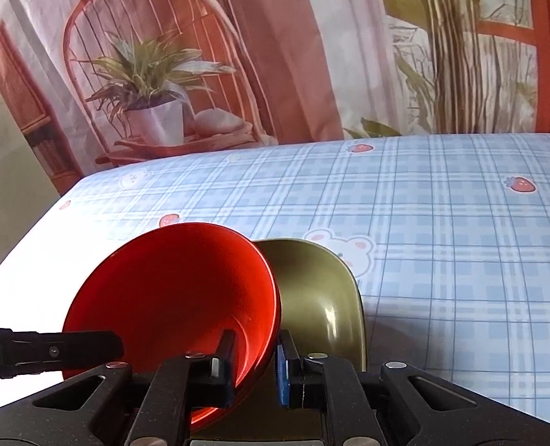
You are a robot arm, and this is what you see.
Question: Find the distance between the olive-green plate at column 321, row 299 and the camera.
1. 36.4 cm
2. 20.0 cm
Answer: 2

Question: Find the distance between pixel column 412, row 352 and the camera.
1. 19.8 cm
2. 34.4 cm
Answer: 1

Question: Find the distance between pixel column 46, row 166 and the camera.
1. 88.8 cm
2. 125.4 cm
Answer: 1

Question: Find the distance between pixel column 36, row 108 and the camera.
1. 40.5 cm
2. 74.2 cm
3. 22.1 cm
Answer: 2

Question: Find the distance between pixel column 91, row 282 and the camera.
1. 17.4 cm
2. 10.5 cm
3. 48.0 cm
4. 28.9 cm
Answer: 1

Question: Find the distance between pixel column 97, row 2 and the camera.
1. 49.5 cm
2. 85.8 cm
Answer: 1

